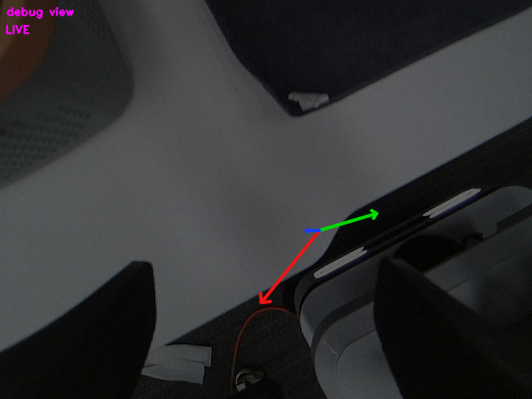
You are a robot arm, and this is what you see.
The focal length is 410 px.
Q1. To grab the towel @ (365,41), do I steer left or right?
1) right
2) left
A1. 1) right

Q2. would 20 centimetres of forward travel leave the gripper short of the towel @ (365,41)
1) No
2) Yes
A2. 2) Yes

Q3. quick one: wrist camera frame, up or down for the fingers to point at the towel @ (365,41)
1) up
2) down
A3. 1) up

